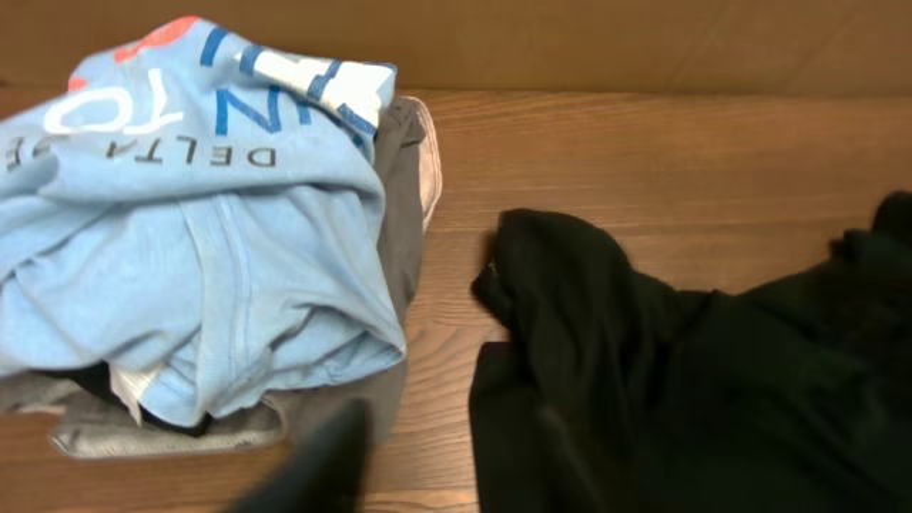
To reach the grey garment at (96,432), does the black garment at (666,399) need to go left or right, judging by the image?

left

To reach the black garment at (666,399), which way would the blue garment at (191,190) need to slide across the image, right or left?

right

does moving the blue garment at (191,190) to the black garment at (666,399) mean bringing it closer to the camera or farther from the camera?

farther

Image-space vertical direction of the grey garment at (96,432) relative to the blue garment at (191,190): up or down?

down

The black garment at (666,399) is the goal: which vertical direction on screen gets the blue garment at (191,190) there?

down

